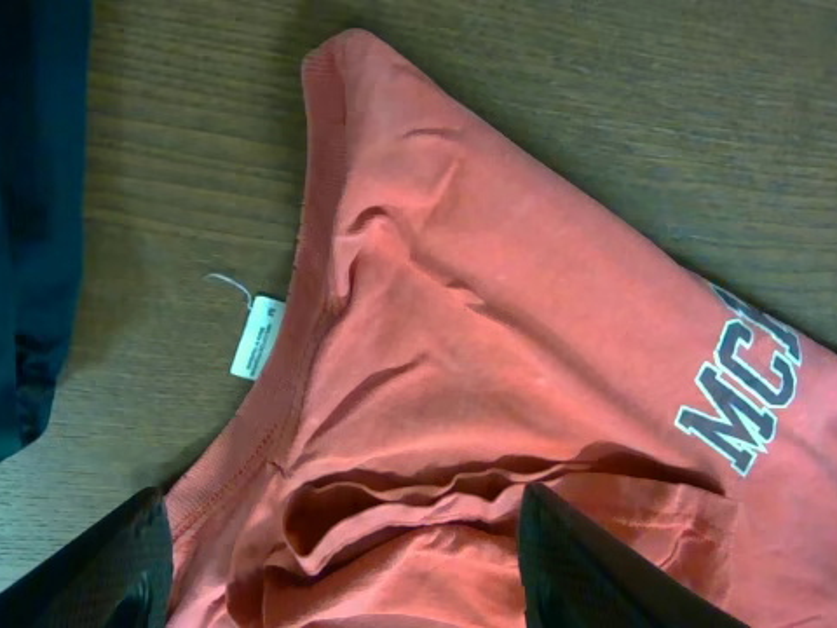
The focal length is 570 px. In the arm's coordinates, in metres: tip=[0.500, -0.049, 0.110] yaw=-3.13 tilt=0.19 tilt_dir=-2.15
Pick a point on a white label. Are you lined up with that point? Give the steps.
White label: at (267, 313)
Going straight down, the gripper lands at: (314, 319)
Offset right in the picture ≈ -0.017 m
Offset up in the picture ≈ 0.001 m
Picture right, in the arm's axes = (cos(yaw), sin(yaw)) = (cos(-3.13), sin(-3.13)) = (-1.000, -0.012)
Picture up, in the arm's axes = (-sin(yaw), cos(yaw)) = (0.012, -1.000)
Move = offset right × picture right + offset up × picture up = -0.017 × (-1.000, -0.012) + 0.001 × (0.012, -1.000) = (0.017, -0.001) m
New position = tip + move = (0.500, -0.049) + (0.017, -0.001) = (0.517, -0.050) m
Distance to move = √(0.017² + (-0.001)²) = 0.017 m
Lined up (within 0.02 m)? 0.017 < 0.02, so yes
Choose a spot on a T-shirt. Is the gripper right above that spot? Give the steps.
T-shirt: at (508, 351)
Going straight down, the gripper lands at: (314, 319)
Offset right in the picture ≈ 0.072 m
Offset up in the picture ≈ -0.014 m
Picture right, in the arm's axes = (cos(yaw), sin(yaw)) = (cos(-3.13), sin(-3.13)) = (-1.000, -0.012)
Picture up, in the arm's axes = (-sin(yaw), cos(yaw)) = (0.012, -1.000)
Move = offset right × picture right + offset up × picture up = 0.072 × (-1.000, -0.012) + (-0.014) × (0.012, -1.000) = (-0.072, 0.013) m
New position = tip + move = (0.500, -0.049) + (-0.072, 0.013) = (0.428, -0.036) m
Distance to move = √((-0.072)² + 0.013²) = 0.073 m
Lined up (within 0.02 m)? 0.073 ≥ 0.02, so no
